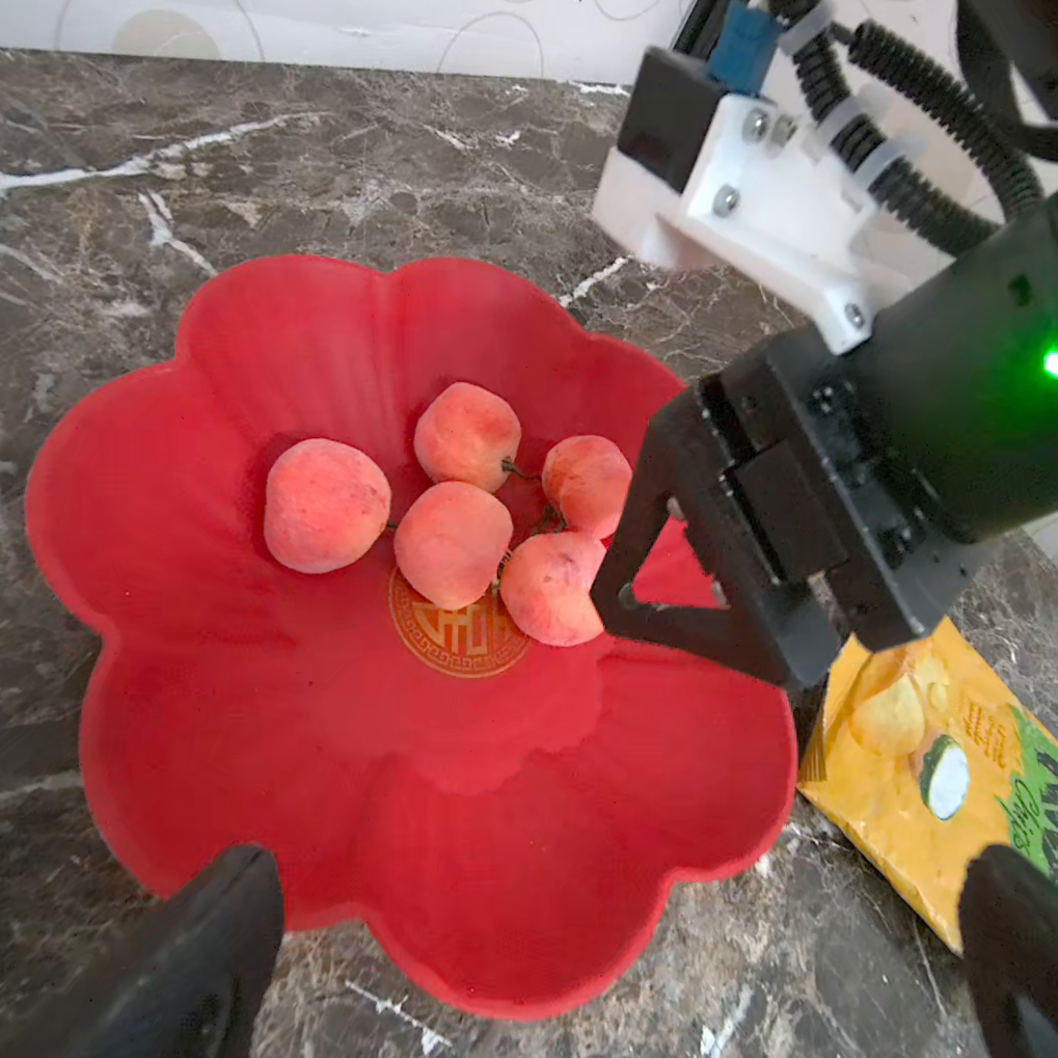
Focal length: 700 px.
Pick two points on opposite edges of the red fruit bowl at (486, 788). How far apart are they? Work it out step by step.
Actual size ≈ 23.8 cm
Edges: (272, 259), (526, 1018)
Size in pixels = sqrt((526 - 272)^2 + (1018 - 259)^2) = 800 px
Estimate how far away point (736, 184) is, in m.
0.183
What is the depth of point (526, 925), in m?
0.191
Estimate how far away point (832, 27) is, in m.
0.163
